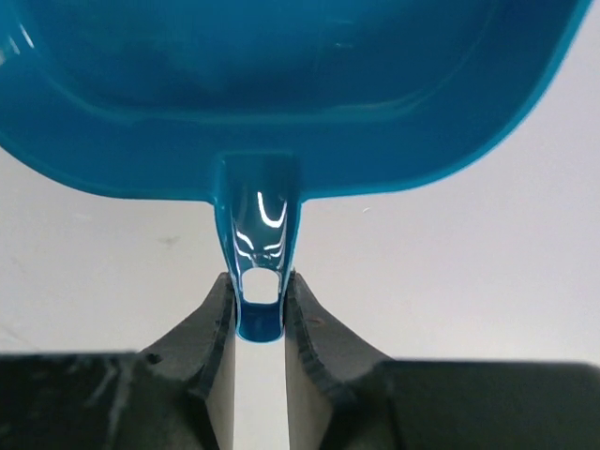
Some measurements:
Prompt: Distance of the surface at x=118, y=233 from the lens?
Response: 274 millimetres

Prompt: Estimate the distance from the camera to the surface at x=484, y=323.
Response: 317 millimetres

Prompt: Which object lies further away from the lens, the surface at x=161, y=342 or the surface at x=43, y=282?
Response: the surface at x=43, y=282

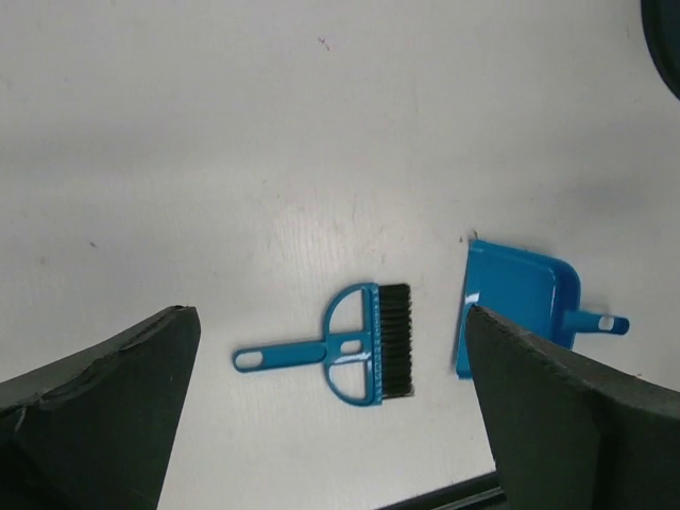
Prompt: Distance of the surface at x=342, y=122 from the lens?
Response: 376 millimetres

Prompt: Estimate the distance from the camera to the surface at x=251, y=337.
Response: 368 millimetres

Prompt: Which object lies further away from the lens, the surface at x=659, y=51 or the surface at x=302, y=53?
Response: the surface at x=659, y=51

